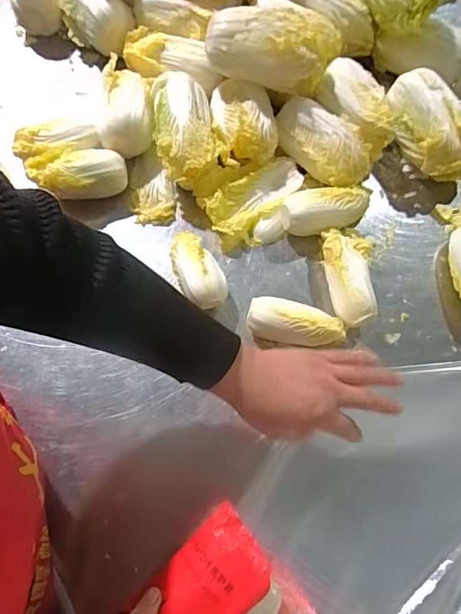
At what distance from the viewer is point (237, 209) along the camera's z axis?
57.0 cm

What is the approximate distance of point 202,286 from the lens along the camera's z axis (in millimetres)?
493

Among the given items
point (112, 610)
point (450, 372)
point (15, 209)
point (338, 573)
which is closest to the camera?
point (15, 209)

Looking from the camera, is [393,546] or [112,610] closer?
[112,610]

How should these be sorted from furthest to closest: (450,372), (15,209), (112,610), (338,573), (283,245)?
(283,245), (450,372), (338,573), (112,610), (15,209)

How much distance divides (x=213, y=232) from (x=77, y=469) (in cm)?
31.8

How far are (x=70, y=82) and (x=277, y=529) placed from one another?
66.7 cm

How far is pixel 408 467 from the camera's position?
0.47 meters

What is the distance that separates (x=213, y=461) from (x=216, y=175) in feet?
1.12

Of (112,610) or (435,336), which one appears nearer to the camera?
(112,610)

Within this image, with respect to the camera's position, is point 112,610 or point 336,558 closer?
point 112,610

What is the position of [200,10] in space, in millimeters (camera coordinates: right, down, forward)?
(-41, -385, 629)

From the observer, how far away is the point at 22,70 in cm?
69.4

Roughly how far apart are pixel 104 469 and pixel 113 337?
0.553 ft

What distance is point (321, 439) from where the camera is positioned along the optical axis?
0.47 meters

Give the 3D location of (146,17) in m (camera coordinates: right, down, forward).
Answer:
(-0.113, -0.384, 0.640)

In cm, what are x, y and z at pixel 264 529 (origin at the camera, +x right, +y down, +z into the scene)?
(3.4, 22.5, 43.5)

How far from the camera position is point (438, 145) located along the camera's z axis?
0.57 meters

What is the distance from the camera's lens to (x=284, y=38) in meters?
0.54

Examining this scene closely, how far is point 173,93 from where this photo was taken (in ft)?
1.83

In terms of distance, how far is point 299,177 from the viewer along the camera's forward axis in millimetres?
595

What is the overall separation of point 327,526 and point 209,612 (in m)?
0.17

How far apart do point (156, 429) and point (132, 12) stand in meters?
0.57
